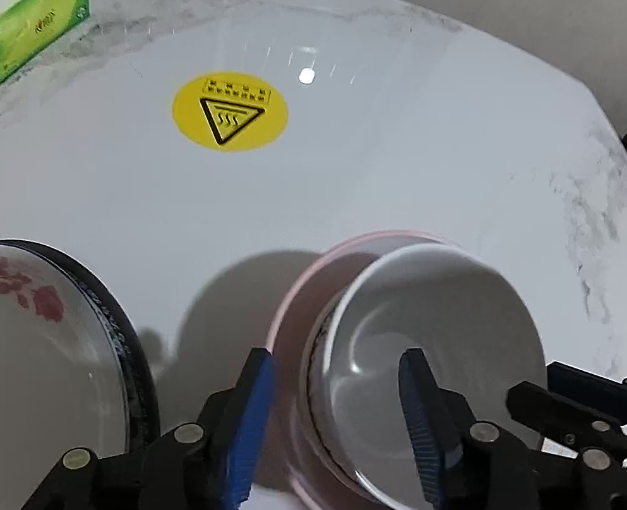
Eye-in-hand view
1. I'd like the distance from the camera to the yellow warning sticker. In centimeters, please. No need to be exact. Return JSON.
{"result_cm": 30}
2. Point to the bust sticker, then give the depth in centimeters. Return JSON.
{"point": null, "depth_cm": null}
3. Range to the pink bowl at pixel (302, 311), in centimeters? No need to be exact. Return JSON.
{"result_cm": 16}
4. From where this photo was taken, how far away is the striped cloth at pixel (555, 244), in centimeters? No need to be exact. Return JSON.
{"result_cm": null}
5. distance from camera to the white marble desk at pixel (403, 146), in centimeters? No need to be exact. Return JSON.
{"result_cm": 34}
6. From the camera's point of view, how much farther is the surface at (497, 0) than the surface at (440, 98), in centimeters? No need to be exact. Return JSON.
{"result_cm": 60}
